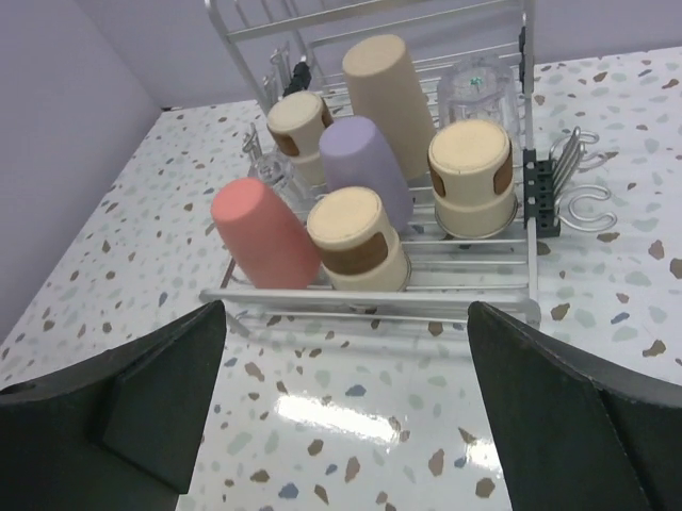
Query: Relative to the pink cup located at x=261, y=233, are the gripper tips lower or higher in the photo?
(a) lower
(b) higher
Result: a
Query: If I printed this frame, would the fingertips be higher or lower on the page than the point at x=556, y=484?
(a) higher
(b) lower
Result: a
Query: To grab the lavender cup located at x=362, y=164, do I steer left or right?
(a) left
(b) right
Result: b
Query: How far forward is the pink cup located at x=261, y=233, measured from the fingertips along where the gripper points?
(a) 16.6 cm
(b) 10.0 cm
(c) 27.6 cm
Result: a
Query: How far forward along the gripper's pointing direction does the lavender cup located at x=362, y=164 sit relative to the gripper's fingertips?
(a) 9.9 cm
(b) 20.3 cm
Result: b
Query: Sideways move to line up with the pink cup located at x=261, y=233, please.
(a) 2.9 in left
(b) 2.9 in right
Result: a
